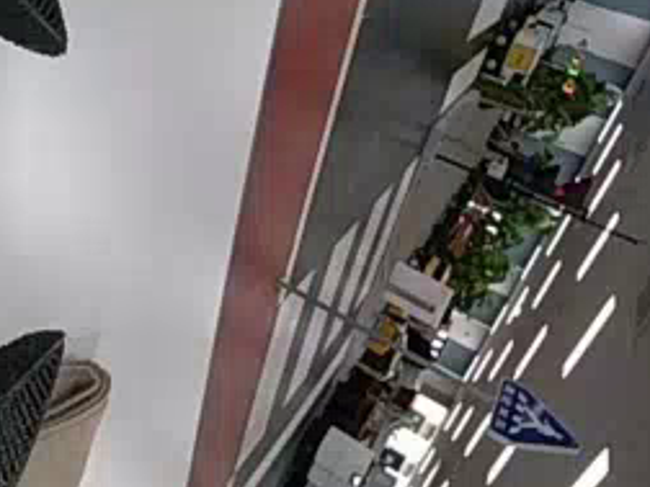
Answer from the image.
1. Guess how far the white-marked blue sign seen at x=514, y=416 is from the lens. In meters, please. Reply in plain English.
The white-marked blue sign seen at x=514, y=416 sits 3.223 m from the camera.
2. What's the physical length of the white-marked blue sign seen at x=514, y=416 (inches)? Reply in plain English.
Measured end to end, the white-marked blue sign seen at x=514, y=416 is approximately 18.8 in.
